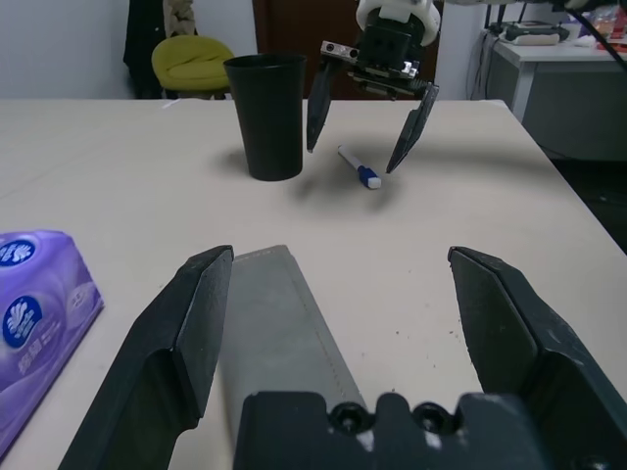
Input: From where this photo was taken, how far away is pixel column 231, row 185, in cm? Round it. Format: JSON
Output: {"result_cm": 41}
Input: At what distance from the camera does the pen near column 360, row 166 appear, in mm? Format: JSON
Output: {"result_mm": 416}
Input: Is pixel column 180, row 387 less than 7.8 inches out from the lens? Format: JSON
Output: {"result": true}
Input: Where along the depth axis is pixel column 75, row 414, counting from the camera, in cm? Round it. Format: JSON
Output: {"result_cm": 19}
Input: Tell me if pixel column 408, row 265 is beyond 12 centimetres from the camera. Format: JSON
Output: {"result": true}
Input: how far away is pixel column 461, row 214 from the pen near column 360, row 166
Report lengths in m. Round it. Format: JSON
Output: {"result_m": 0.13}
